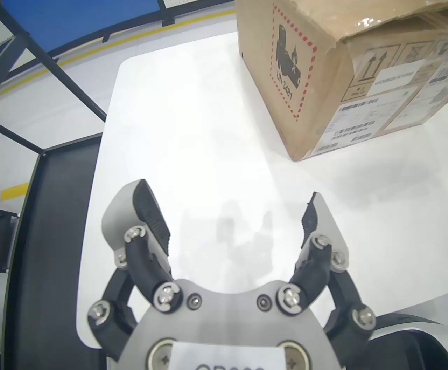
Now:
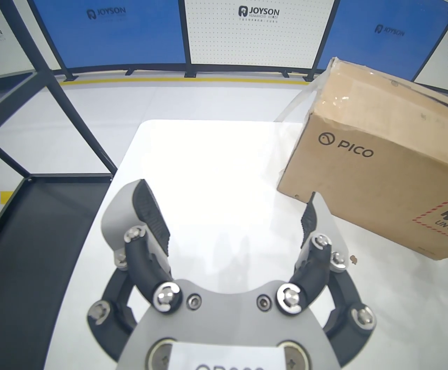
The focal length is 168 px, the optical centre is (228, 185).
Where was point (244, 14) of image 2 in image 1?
out of view
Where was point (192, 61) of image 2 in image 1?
[167, 5]
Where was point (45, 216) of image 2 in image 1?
[67, 180]
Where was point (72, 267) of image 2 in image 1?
hidden
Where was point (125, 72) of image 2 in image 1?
[102, 39]
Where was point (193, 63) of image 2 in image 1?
[168, 7]
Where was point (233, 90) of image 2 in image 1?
[219, 27]
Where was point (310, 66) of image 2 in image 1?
out of view
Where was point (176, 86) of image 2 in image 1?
[156, 38]
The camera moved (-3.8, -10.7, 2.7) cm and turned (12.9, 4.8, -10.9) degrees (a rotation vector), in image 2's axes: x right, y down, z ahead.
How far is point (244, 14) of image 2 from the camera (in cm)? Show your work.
In image 1: out of view, so can't triangulate
Depth by eye ≈ 152.8 cm
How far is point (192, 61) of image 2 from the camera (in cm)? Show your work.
In image 1: (167, 5)
Lens distortion: too large to triangulate
Depth by eye ≈ 184.4 cm
